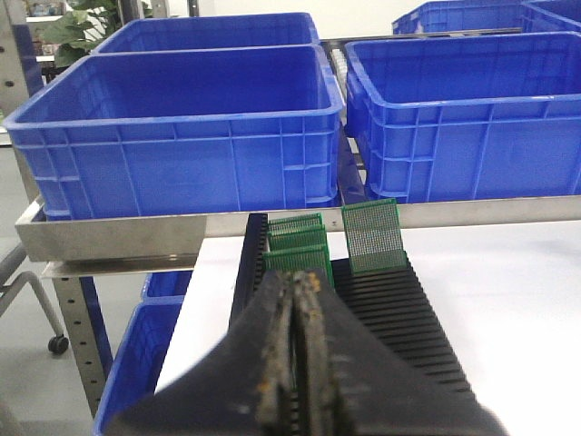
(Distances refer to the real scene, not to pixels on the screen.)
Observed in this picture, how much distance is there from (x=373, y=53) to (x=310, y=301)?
78.5cm

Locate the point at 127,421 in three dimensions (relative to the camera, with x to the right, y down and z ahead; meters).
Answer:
(-0.020, 0.027, 0.055)

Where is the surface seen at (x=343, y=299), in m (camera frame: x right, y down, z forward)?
(0.053, 0.102, 0.449)

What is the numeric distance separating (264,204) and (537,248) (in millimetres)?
358

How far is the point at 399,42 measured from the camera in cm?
80.9

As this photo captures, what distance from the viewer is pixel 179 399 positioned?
0.200ft

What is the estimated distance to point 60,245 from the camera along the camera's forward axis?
2.109ft

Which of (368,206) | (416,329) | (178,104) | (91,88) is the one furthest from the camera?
(178,104)

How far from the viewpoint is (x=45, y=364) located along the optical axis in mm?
1499

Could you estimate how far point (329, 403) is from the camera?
0.071 meters

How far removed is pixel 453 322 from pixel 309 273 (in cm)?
37.9

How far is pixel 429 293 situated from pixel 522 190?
24.9cm

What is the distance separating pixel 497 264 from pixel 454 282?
0.220ft

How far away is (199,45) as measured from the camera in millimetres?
1102

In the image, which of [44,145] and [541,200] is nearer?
[44,145]

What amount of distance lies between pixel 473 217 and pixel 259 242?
0.354 meters

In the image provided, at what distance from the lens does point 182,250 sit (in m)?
0.654

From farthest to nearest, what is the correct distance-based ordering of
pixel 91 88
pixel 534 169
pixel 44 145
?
pixel 91 88 → pixel 534 169 → pixel 44 145

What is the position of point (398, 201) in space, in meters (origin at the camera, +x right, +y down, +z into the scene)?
(0.153, 0.005, 0.632)

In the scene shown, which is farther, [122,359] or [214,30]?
[214,30]

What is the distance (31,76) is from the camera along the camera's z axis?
0.704 m

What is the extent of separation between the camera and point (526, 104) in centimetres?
55.8

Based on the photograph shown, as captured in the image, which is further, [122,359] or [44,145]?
[122,359]
